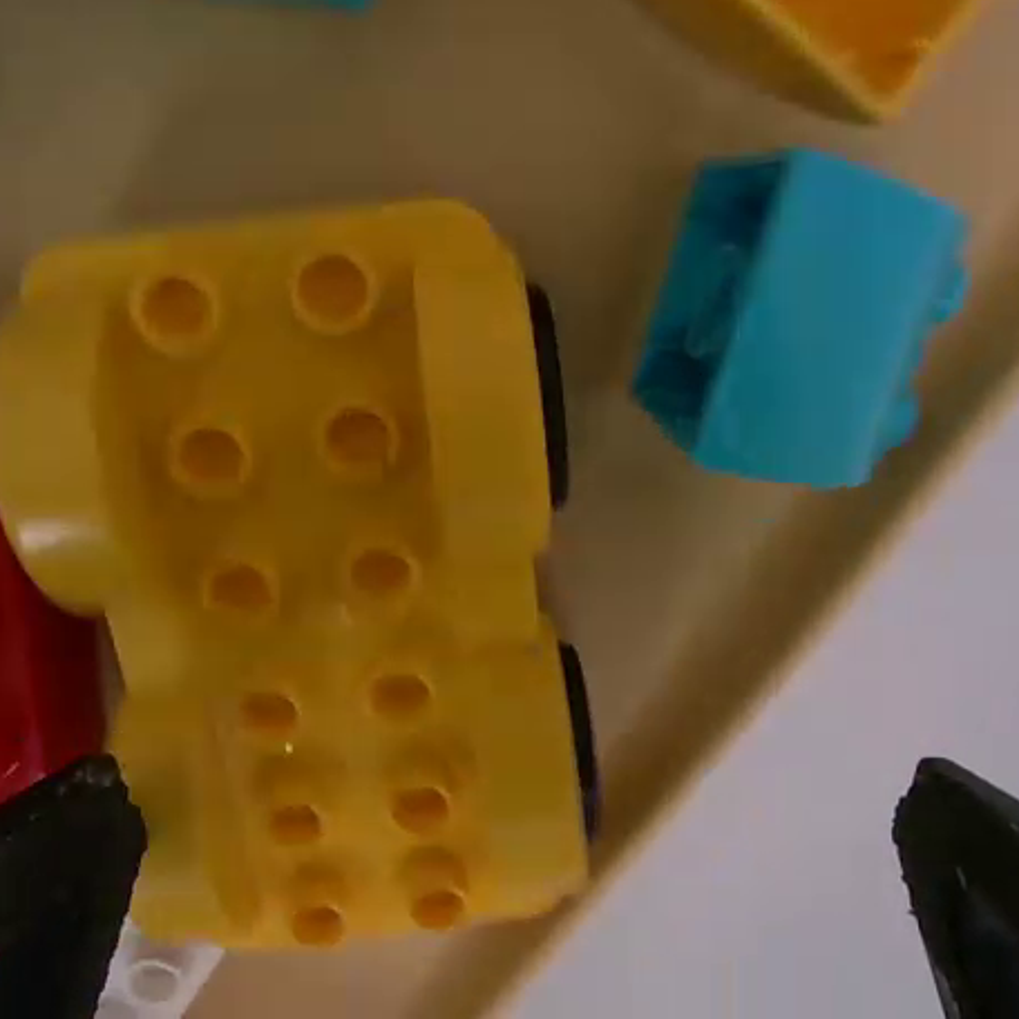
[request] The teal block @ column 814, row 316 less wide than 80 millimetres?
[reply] yes
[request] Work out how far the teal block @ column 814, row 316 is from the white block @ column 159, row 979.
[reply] Close to 13.7 centimetres.
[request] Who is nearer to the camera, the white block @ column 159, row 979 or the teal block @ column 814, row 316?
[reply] Going with the teal block.
